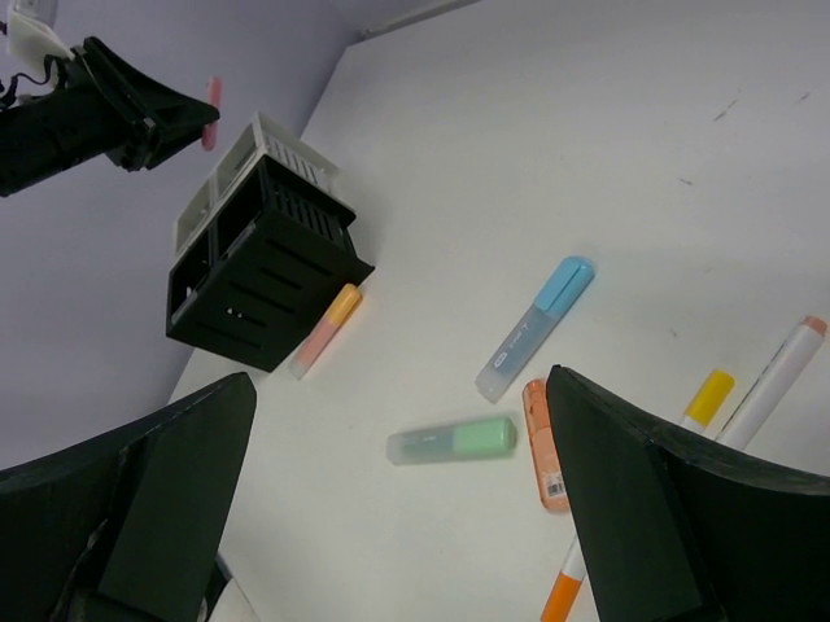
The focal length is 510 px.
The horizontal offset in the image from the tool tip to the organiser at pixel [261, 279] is 15 cm left.
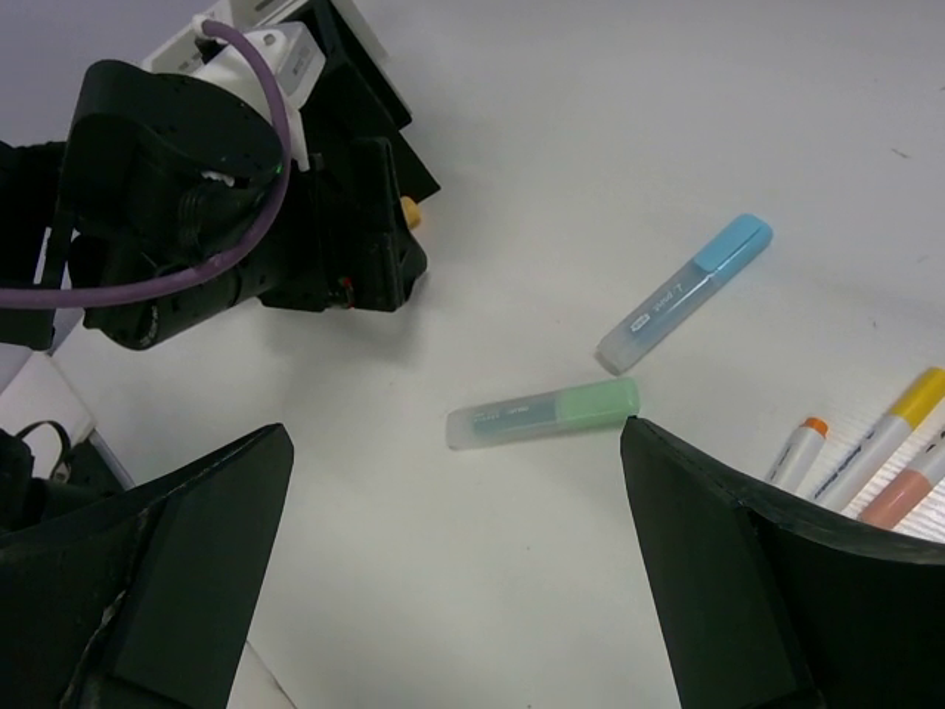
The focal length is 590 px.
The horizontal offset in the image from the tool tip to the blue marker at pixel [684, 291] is 12 cm right.
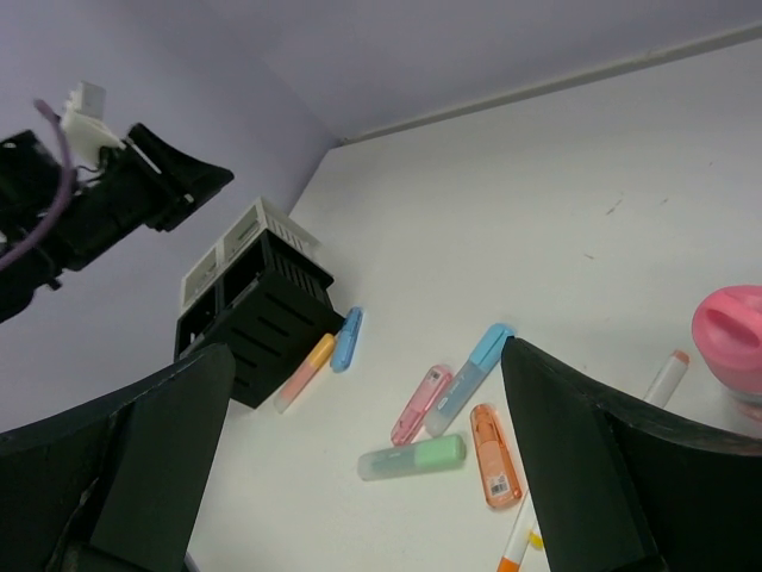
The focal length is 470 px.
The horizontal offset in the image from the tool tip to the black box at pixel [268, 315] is 13 cm left.
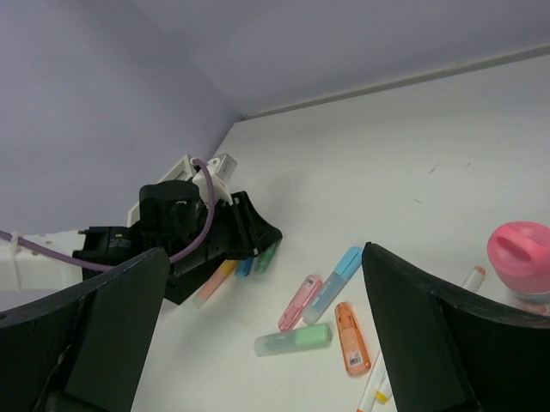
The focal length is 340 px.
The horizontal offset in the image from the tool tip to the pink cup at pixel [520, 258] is 16 cm right.
